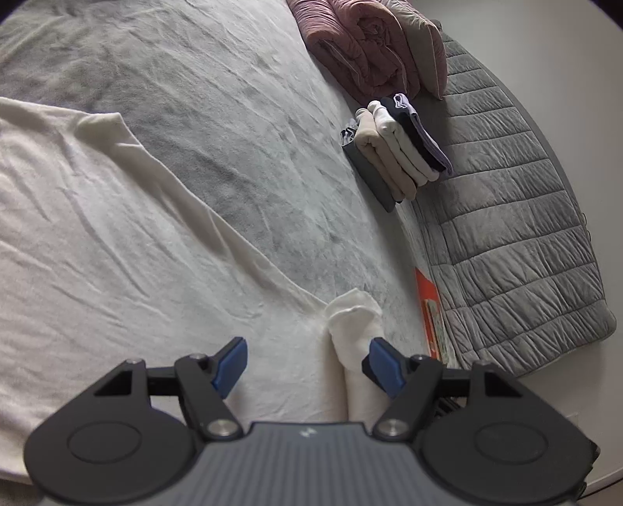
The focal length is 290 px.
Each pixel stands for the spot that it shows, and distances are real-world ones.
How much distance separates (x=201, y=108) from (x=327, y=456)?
0.262 metres

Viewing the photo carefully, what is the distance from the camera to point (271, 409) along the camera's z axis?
6.80 inches

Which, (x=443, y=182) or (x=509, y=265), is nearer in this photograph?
(x=509, y=265)

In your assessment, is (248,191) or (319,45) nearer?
(248,191)

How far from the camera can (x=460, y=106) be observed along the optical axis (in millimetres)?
920

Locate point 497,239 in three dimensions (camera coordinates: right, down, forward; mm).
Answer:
(594, -109, 766)

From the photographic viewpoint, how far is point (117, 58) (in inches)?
5.48

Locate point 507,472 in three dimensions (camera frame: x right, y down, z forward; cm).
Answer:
(3.9, 3.9, 3.7)

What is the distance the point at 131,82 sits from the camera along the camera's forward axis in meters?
0.150

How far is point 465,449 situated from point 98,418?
0.278 ft

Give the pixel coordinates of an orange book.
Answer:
(426,308)

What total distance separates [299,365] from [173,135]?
0.642 feet

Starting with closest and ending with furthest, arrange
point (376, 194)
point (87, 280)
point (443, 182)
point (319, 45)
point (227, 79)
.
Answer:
1. point (87, 280)
2. point (227, 79)
3. point (376, 194)
4. point (319, 45)
5. point (443, 182)

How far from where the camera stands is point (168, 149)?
172mm

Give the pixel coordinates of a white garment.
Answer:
(101, 241)

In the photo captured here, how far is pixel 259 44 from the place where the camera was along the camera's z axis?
1.233 feet

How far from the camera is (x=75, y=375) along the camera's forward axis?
0.085 metres

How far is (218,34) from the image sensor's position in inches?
10.83

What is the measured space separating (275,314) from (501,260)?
0.821 m

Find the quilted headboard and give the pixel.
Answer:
[518, 210]
